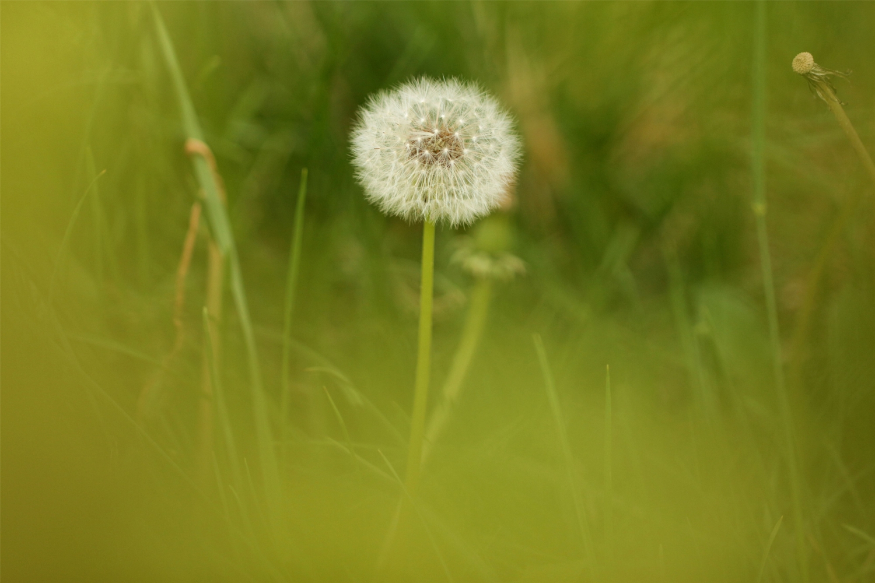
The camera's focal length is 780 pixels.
Input: Width of the dandelion seed please. (Unit: cm) Format: JSON
Output: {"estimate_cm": 4.3}
Input: how far away is the grass blade seen at 290,296 from the dandelion seed seen at 438,146
(Unit: cm) Format: JSON
Output: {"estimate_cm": 6.0}
Input: Between the dandelion seed and the dry brown stalk seen at 214,324, which is at greater depth? Format: JSON
Output: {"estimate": "dry brown stalk"}
